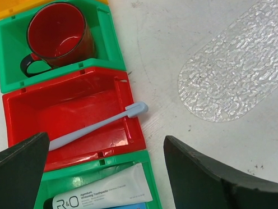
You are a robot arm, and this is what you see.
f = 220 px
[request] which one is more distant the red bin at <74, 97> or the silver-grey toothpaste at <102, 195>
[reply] The red bin.
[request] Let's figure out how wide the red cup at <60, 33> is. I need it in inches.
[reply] 3.5 in.
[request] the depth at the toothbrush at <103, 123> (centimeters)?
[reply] 31.8 cm.
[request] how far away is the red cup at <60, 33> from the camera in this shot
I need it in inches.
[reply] 14.3 in.
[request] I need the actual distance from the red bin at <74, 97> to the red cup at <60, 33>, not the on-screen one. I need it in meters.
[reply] 0.109 m.
